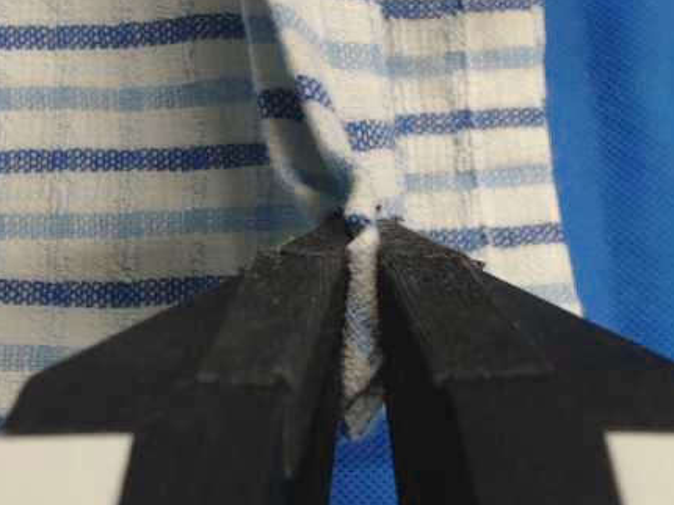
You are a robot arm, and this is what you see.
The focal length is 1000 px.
### camera to the surface at (601, 184) distance pls
1: 122 millimetres
2: 36 millimetres
3: 66 millimetres
4: 223 millimetres
4

### Pick the nearer of the surface at (569, 209) and the surface at (54, 231).
1: the surface at (54, 231)
2: the surface at (569, 209)
1

### In this picture, how far from the camera is the surface at (471, 168)?
1: 100 millimetres
2: 50 millimetres
3: 198 millimetres
4: 25 millimetres
3

### The surface at (97, 292) — depth?
1: 1155 millimetres
2: 346 millimetres
3: 633 millimetres
4: 190 millimetres
4

### If I'm looking through this camera, how far away is the surface at (463, 38)?
1: 753 millimetres
2: 199 millimetres
3: 387 millimetres
2

